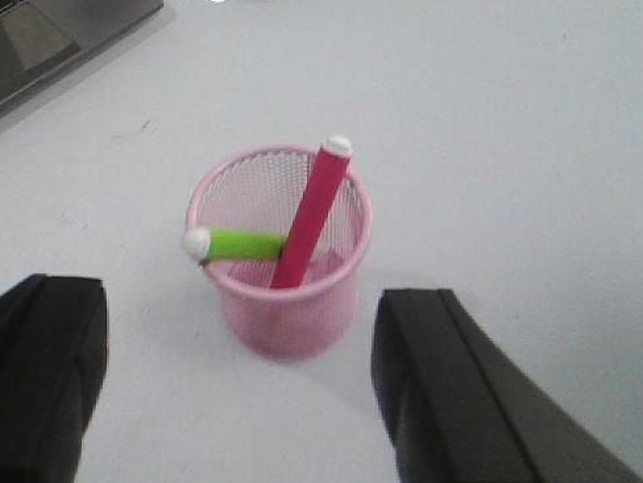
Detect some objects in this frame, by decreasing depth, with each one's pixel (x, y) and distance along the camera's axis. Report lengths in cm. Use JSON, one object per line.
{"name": "pink mesh cup", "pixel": [260, 189], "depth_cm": 35.2}
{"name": "red marker", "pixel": [327, 174], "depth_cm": 31.1}
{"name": "green marker", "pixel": [204, 246], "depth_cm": 29.1}

